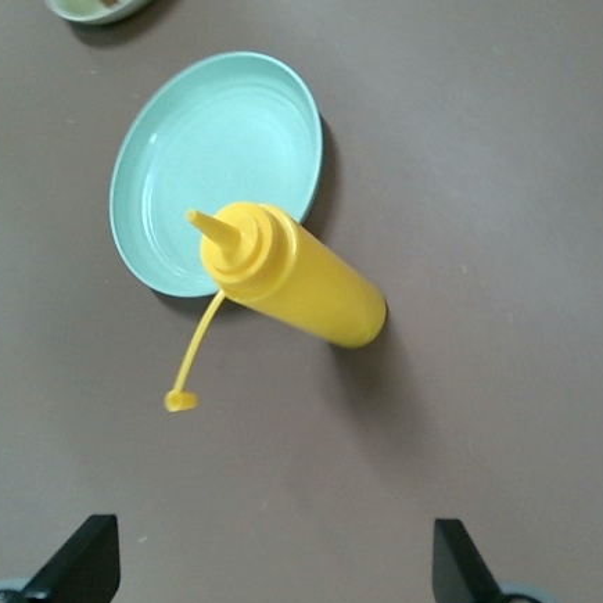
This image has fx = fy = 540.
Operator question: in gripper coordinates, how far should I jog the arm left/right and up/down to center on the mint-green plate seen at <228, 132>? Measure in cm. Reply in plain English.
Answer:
In the gripper's own frame, pointing the fingers straight at the mint-green plate seen at <228, 132> calls for a shift of 5.8 centimeters to the left and 19.2 centimeters up.
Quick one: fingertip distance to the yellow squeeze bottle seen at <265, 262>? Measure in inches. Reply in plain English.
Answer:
The yellow squeeze bottle seen at <265, 262> sits 4.4 inches from the gripper's fingertips.
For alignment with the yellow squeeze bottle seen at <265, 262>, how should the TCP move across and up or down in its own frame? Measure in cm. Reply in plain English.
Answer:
The sideways and vertical offset from the gripper's axis to the yellow squeeze bottle seen at <265, 262> is 1.0 centimeters to the left and 8.2 centimeters up.
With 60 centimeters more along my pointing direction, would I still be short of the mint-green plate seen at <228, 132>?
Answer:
No.
